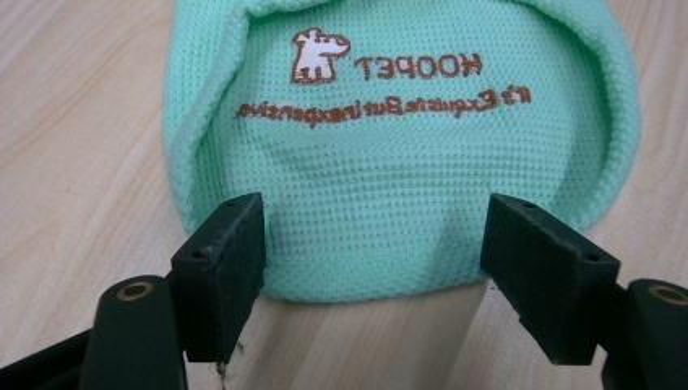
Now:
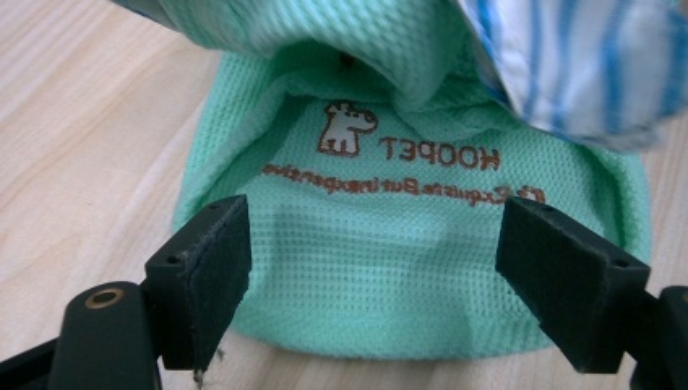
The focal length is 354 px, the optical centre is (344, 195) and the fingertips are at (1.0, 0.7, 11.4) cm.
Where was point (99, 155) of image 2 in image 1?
[77, 137]
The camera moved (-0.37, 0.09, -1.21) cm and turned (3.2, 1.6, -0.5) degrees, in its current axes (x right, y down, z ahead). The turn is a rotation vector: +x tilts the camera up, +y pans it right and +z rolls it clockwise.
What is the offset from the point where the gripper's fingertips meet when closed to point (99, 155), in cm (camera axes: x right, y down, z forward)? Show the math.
Match in image 1: (77, 137)
Lens distortion: small
Without the rotation = (77, 137) rotated by (-3.2, -1.6, 0.5) degrees = (64, 154)
Parallax in x = 64 − 99 = -35 px
Pixels from centre = 64 − 344 = -280 px
Depth = (focal length × move right − pixels from centre × move ahead) ÷ parallax = (354 × (-0.37) − (-280) × (-1.21)) ÷ (-35) = (-130.98 − 338.8) ÷ (-35) = -469.78 ÷ (-35) = 13.4 cm
Right of the camera = (x − centre x) × depth ÷ focal length = (99 − 344) × 13.4 ÷ 354 = -9.3 cm
Down from the camera = (y − centre y) × depth ÷ focal length = (155 − 195) × 13.4 ÷ 354 = -1.5 cm
Offset = (right, down, depth) − fingertips = (-9.3, -1.5, 13.4) − (1.0, 0.7, 11.4) = (-10.3, -2.2, 2.0) cm
Is that point where the fingertips would close? no
